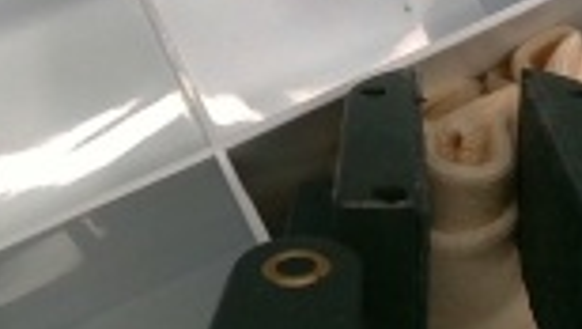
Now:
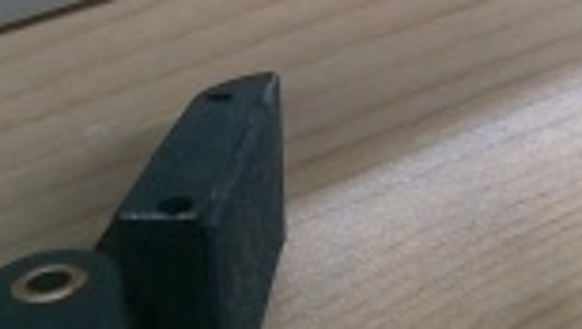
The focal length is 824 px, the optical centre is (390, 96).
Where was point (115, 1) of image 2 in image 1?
out of view
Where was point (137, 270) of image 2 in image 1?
on the gripper
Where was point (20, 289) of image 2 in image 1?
on the gripper
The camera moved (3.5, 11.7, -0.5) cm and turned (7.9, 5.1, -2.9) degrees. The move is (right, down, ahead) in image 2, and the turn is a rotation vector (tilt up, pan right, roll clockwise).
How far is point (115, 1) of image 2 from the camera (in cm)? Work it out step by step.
In image 1: out of view, so can't triangulate
Depth ≈ 12.5 cm
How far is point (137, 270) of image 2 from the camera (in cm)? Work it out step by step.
In image 1: it moves with the camera, so can't triangulate
Depth ≈ 7.0 cm
